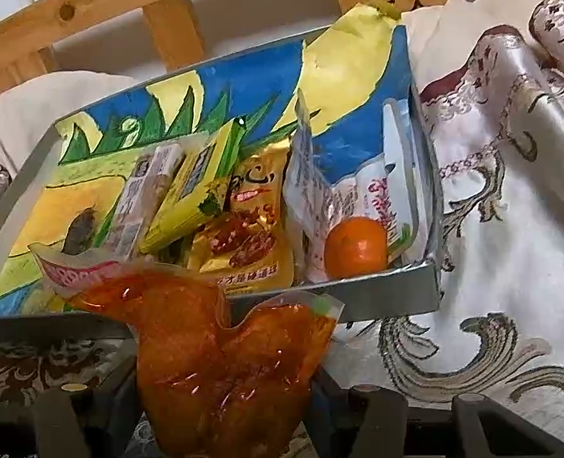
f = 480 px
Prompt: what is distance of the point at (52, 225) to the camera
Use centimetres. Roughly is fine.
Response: 38 cm.

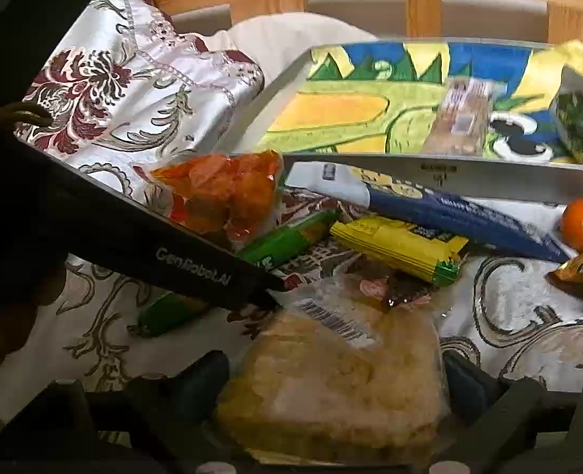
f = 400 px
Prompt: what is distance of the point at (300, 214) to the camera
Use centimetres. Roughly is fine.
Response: 25 cm.

